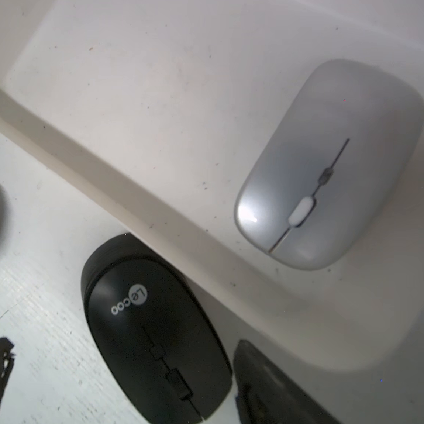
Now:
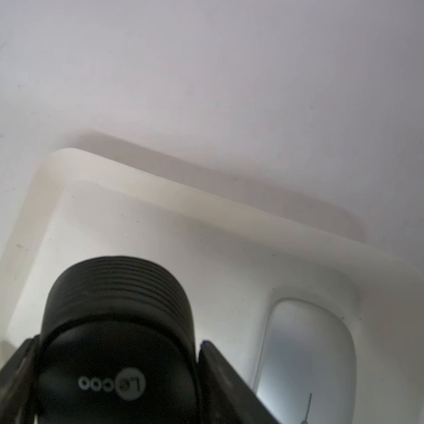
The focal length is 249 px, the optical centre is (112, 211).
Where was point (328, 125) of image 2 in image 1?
out of view
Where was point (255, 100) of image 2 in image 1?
out of view
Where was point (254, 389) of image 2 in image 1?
[271, 151]
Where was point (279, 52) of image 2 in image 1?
out of view
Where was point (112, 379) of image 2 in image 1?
moved
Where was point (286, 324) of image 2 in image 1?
[333, 82]
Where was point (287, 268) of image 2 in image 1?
[350, 30]
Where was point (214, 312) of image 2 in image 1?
[241, 71]
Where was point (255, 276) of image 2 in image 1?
[305, 36]
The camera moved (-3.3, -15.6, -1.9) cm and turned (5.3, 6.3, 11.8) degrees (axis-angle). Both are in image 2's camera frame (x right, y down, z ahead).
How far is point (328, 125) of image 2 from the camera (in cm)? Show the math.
In image 1: out of view, so can't triangulate
Depth by eye ≈ 21.7 cm
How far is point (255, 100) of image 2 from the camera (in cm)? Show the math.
In image 1: out of view, so can't triangulate
Depth by eye ≈ 22.9 cm
